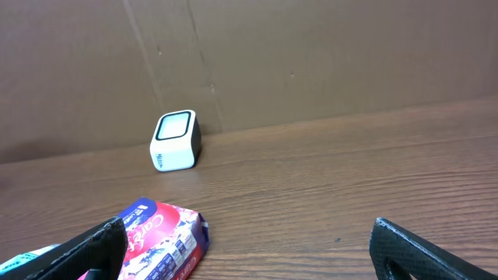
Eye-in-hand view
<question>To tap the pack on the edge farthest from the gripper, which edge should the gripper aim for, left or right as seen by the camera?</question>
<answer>left</answer>
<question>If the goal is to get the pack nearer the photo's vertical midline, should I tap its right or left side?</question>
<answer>left</answer>
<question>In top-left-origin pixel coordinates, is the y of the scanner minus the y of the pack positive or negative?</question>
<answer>negative</answer>
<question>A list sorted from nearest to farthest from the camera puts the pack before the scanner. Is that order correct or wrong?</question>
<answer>correct</answer>
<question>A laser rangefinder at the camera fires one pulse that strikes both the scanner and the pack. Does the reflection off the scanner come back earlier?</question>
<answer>no</answer>
